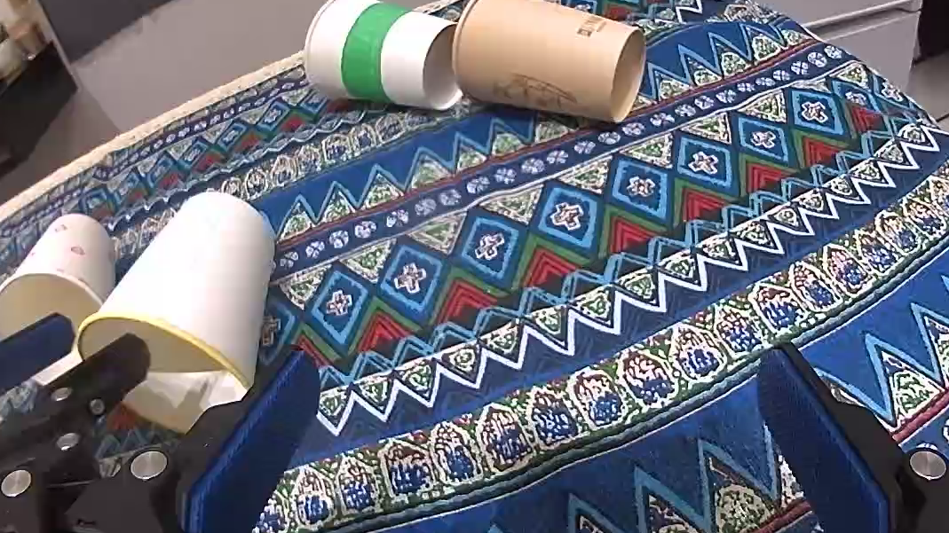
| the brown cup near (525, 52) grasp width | 5.5 centimeters |
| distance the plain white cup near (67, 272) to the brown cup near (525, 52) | 25.6 centimeters |
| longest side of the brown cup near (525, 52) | 10.1 centimeters |
